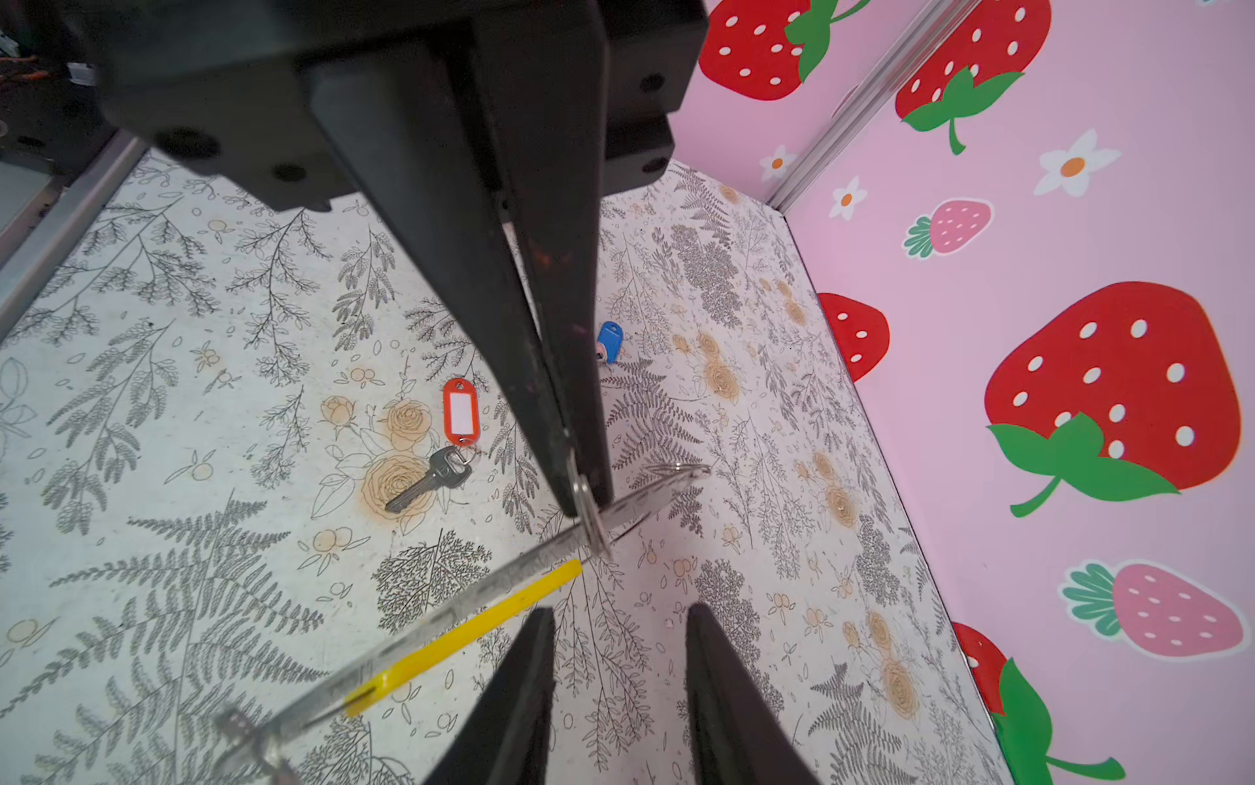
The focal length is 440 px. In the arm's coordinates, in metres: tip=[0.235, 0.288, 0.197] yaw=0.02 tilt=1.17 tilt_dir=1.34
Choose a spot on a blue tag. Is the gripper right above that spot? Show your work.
Blue tag: at (608, 341)
Going straight down, the gripper lands at: (432, 689)
Error right in the picture ≈ 0.095 m
Error up in the picture ≈ 0.252 m
Picture right, in the arm's axes = (cos(yaw), sin(yaw)) = (cos(0.02), sin(0.02)) = (1.000, 0.020)
Picture up, in the arm's axes = (-sin(yaw), cos(yaw)) = (-0.020, 1.000)
Move = error right * picture right + error up * picture up = 0.095 * (1.000, 0.020) + 0.252 * (-0.020, 1.000) = (0.090, 0.254) m
New position = tip + move = (0.235, 0.288) + (0.090, 0.254) = (0.325, 0.542) m
Length of the move = sqrt(0.090^2 + 0.254^2) = 0.269 m
Lined up (within 0.02 m)? 0.269 >= 0.02, so no
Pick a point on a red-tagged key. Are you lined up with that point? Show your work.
Red-tagged key: at (435, 476)
Going straight down, the gripper lands at: (432, 689)
Error right in the picture ≈ -0.022 m
Error up in the picture ≈ 0.104 m
Picture right, in the arm's axes = (cos(yaw), sin(yaw)) = (cos(0.02), sin(0.02)) = (1.000, 0.020)
Picture up, in the arm's axes = (-sin(yaw), cos(yaw)) = (-0.020, 1.000)
Move = error right * picture right + error up * picture up = -0.022 * (1.000, 0.020) + 0.104 * (-0.020, 1.000) = (-0.024, 0.104) m
New position = tip + move = (0.235, 0.288) + (-0.024, 0.104) = (0.211, 0.392) m
Length of the move = sqrt((-0.024)^2 + 0.104^2) = 0.107 m
Lined up (within 0.02 m)? 0.107 >= 0.02, so no
